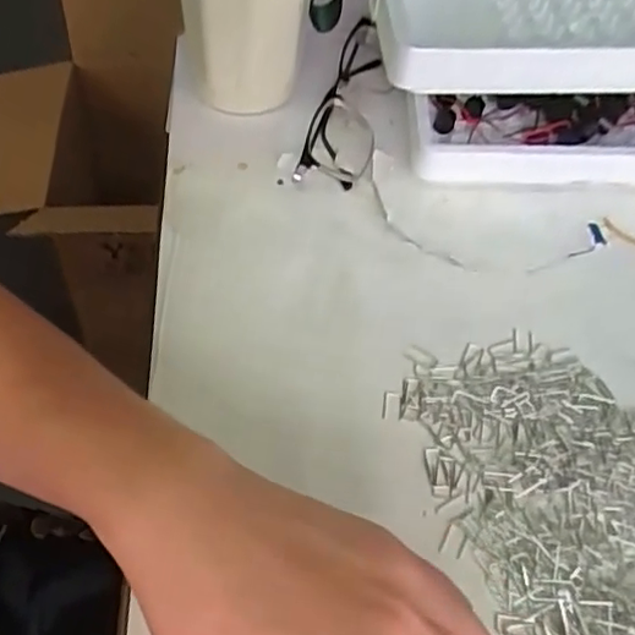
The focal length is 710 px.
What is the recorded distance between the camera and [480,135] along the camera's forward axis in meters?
0.44

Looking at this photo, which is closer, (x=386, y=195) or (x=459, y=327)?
(x=459, y=327)

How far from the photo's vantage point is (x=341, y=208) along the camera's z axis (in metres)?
0.43

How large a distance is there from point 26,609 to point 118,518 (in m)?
0.19

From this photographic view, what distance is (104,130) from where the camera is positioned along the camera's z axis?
0.99m

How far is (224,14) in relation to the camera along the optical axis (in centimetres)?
41.2

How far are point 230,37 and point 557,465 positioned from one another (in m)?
0.30

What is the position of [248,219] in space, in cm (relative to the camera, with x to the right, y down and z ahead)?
(-4.3, -5.7, 41.9)

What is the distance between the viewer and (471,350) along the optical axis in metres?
0.38

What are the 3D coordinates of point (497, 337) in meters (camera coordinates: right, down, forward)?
(0.088, 0.011, 0.383)

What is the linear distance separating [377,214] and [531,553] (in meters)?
0.20

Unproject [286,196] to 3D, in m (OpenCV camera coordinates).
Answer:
(-0.021, -0.072, 0.432)

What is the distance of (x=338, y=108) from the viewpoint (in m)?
0.46

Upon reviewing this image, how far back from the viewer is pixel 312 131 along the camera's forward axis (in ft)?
1.46

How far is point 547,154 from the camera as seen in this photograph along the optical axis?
43.5 cm

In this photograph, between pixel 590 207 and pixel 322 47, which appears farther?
pixel 322 47

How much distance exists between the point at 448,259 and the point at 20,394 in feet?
0.79

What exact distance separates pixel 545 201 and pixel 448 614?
11.00 inches

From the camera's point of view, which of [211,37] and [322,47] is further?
[322,47]

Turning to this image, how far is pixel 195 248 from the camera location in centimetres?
40.2

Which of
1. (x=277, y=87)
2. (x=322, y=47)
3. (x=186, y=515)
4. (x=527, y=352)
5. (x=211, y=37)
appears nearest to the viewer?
(x=186, y=515)

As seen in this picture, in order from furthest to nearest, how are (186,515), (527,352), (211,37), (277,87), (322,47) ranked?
(322,47) → (277,87) → (211,37) → (527,352) → (186,515)

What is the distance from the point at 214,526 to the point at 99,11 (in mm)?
840
